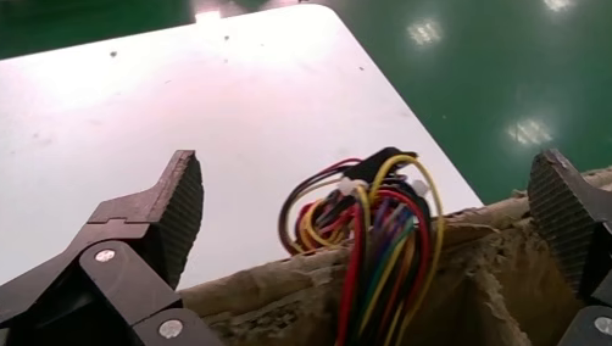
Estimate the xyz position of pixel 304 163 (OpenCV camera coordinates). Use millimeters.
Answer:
(-1, -11, 583)

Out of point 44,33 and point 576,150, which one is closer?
point 576,150

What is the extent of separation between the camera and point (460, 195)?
530 millimetres

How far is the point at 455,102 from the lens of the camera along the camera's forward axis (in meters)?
1.78

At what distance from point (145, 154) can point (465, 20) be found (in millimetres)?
1849

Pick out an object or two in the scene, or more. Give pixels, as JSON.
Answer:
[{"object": "wires", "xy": [368, 239]}]

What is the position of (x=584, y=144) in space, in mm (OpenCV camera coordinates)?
(871, -89, 1614)

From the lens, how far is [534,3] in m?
2.21

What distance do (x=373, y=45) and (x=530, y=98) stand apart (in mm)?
624

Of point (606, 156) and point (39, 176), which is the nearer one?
point (39, 176)

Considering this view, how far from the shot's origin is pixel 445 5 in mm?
2230

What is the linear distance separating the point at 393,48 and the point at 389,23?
180mm

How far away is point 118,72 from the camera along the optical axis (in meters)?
0.73

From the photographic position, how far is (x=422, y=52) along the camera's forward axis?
2.00m

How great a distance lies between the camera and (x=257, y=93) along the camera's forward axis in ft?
2.22

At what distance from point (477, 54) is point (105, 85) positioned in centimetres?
159.7

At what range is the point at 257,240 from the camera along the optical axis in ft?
1.68

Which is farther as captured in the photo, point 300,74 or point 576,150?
point 576,150
